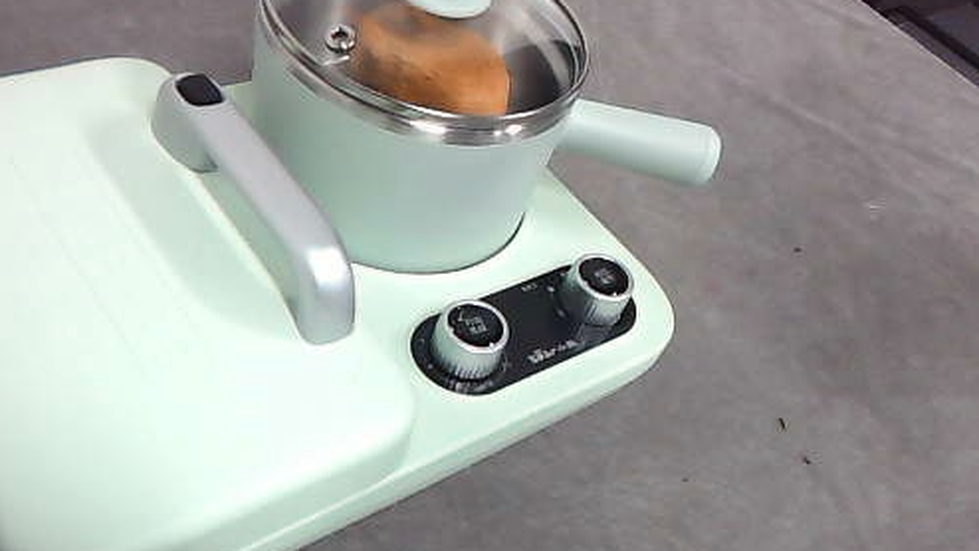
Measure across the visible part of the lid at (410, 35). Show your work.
Actual size ≈ 15.4 cm
Opposite edges: (268, 35), (581, 35)
Apparent size = 581 - 268 = 313 px
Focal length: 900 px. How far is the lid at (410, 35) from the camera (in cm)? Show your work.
Distance = focal length * actual size / apparent size = 900 * 15.4 / 313 = 44.3 cm
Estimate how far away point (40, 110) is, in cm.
41.1
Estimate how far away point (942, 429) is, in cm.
55.0
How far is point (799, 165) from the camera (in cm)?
69.0
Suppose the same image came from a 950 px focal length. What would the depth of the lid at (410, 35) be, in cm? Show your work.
Distance = focal length * actual size / apparent size = 950 * 15.4 / 313 = 46.7 cm
